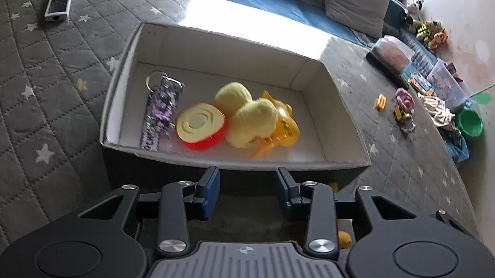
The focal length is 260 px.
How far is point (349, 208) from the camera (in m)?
0.091
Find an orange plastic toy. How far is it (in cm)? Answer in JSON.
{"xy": [285, 127], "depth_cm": 30.0}
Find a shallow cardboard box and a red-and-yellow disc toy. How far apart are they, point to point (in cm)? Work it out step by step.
Shallow cardboard box: at (122, 82), depth ≈ 23.5 cm
Red-and-yellow disc toy: at (202, 125), depth ≈ 26.4 cm
Gap in the image plane ≈ 9.0 cm
Depth gap = 26.4 - 23.5 = 2.9 cm
Distance = √(gap in the image plane² + depth gap²) = √(9.0² + 2.9²) = 9.5 cm
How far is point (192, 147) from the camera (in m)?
0.254
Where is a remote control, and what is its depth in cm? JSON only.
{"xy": [59, 0], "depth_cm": 34.0}
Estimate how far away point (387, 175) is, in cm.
37.6
